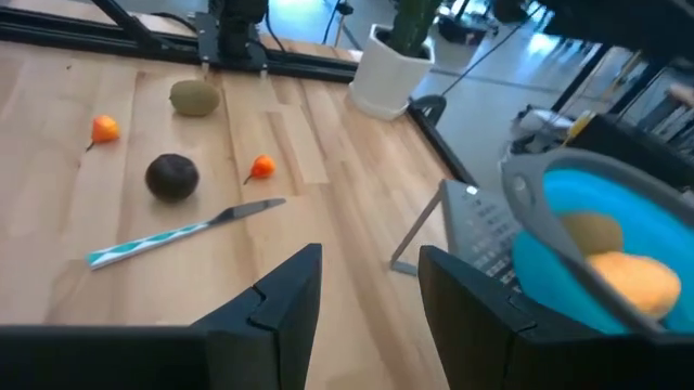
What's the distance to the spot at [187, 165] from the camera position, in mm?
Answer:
414mm
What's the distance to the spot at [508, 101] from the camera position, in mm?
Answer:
3394mm
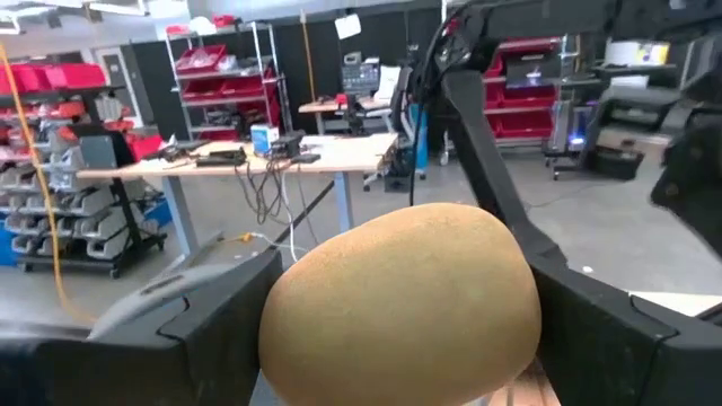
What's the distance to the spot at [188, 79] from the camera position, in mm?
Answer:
4542mm
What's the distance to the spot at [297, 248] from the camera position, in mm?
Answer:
2708mm
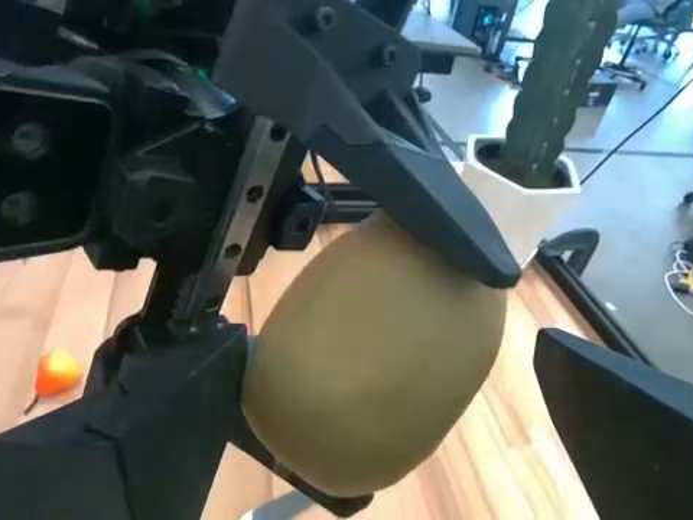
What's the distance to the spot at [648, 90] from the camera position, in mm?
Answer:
4309mm
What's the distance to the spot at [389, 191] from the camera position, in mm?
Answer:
100mm
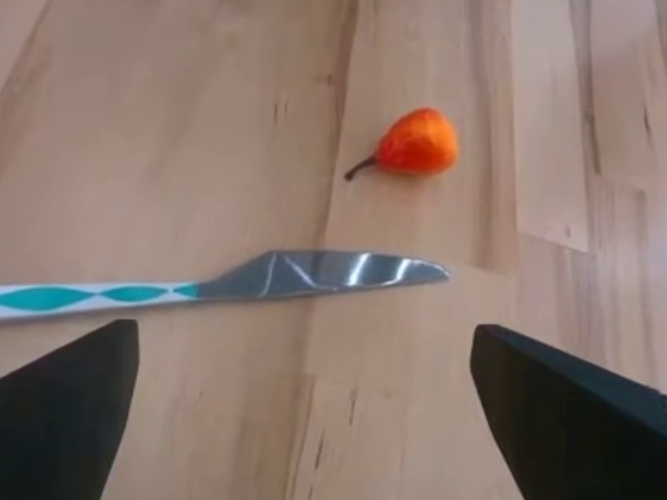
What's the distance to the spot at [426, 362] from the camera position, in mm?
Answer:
226mm
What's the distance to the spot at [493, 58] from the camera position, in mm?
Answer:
314mm
